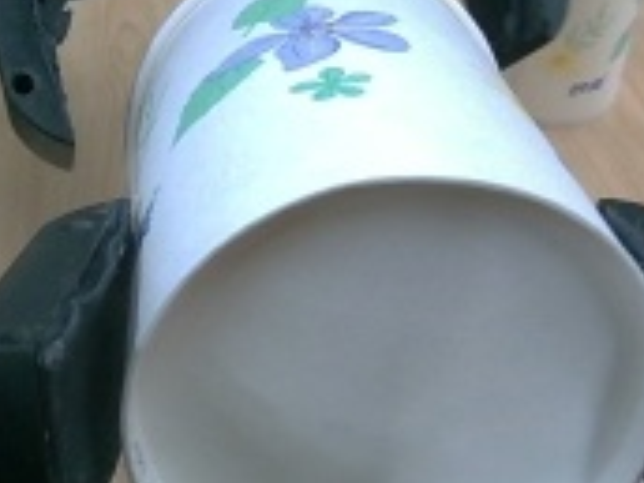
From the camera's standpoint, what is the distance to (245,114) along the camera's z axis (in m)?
0.083

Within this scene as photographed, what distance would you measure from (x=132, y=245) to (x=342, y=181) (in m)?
0.029

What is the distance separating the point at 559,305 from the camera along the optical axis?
0.248ft

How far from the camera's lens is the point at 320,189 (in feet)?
0.223

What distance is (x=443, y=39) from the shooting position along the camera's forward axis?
0.321 feet

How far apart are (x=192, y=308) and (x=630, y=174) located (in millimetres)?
281

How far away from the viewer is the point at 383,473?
8.2 cm

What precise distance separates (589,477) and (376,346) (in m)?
0.026

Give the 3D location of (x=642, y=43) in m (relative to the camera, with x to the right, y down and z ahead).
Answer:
(0.149, -0.093, 0.380)

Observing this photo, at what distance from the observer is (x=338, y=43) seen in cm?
9.0

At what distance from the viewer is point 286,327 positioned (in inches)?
2.95

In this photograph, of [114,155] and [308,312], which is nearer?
[308,312]

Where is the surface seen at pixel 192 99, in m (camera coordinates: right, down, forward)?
(-0.015, -0.016, 0.092)

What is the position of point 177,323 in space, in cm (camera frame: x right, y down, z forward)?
(-1.3, 0.7, 7.4)

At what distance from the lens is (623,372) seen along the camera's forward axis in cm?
7.8

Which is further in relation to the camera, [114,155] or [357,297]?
[114,155]

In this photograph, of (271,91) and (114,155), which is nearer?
(271,91)

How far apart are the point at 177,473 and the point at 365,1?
0.194 ft

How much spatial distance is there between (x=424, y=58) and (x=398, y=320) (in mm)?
31

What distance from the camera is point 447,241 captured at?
0.073 meters

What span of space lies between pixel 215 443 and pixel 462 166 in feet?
0.115
